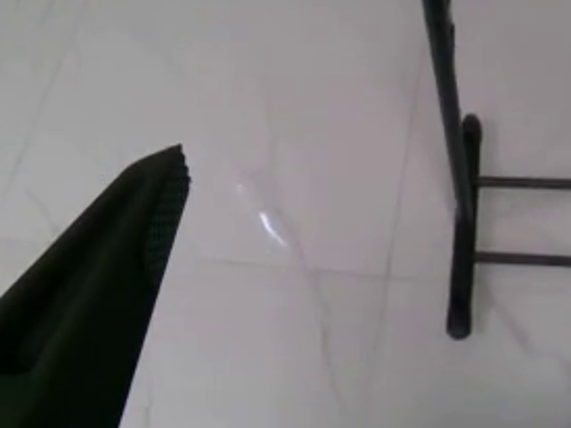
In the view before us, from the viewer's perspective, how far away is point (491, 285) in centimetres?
108.6

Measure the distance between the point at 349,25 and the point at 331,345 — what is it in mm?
648

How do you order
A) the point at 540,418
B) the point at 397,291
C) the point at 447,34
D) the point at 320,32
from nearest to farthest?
the point at 447,34, the point at 540,418, the point at 397,291, the point at 320,32

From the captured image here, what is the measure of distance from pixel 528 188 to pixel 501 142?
103 millimetres

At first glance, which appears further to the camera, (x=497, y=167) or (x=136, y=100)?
(x=136, y=100)

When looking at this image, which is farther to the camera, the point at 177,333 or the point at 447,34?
the point at 177,333

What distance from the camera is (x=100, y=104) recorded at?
1440 mm

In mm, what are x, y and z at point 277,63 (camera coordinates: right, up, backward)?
(-9, 302, -1368)

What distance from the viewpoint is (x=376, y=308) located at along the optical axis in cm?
112.5

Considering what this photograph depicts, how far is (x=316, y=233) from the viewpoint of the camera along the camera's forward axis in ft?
3.95

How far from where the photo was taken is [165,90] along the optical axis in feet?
4.63

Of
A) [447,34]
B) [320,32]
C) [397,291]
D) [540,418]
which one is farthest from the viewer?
[320,32]

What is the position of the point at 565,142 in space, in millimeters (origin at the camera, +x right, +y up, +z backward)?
(505, 127, -1144)

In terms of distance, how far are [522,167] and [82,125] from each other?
2.872ft

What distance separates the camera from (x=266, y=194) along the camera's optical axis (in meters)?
1.26

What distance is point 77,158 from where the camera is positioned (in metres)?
1.40

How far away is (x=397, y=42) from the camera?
1315mm

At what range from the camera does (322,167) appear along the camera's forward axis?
1.25 m

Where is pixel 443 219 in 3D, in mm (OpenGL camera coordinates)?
(279, -11, -1151)

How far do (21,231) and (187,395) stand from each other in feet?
1.57

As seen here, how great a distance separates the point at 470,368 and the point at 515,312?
11.8 centimetres

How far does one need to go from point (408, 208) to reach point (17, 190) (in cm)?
77.0

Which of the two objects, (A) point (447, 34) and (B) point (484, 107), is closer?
(A) point (447, 34)
